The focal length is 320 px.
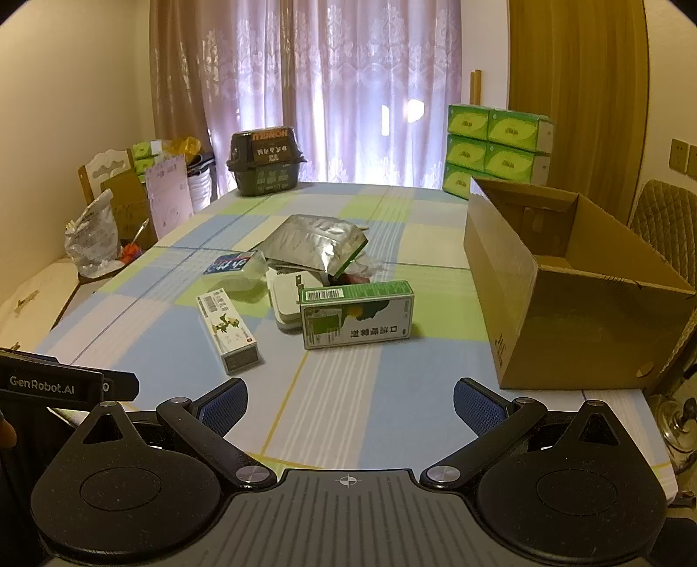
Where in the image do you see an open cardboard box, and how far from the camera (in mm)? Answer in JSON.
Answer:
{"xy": [562, 297], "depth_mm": 221}

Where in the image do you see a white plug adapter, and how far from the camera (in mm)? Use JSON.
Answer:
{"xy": [285, 301], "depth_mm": 359}

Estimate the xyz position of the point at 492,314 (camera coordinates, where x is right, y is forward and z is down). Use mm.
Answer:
(164, 345, 14)

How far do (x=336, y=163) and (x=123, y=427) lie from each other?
1.822m

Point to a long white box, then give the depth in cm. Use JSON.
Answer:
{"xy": [228, 332], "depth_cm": 32.4}

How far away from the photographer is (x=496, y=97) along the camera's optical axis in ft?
2.570

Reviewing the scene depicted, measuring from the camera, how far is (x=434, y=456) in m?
0.233

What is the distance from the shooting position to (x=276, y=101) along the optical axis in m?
1.472

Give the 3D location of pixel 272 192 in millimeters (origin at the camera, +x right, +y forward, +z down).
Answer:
(-201, 838, -297)

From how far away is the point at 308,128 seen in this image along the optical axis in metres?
1.575

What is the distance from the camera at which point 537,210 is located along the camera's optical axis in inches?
19.02

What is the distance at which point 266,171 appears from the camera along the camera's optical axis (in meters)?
0.782

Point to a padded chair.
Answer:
[667,231]

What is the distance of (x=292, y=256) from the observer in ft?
1.330

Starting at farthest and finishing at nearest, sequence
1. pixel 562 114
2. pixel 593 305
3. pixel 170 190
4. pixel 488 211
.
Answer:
pixel 170 190 > pixel 562 114 > pixel 488 211 > pixel 593 305

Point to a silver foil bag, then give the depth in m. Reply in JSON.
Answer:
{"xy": [320, 242], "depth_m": 0.390}

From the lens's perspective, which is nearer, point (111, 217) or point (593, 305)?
point (593, 305)

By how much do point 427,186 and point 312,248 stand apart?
1.470 metres

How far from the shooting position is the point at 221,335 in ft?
1.046

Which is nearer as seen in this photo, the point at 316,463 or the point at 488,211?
the point at 316,463

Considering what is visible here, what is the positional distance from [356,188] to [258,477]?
88.3 centimetres

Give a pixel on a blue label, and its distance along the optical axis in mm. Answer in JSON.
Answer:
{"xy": [233, 268], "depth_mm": 405}

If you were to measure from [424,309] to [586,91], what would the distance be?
0.864m
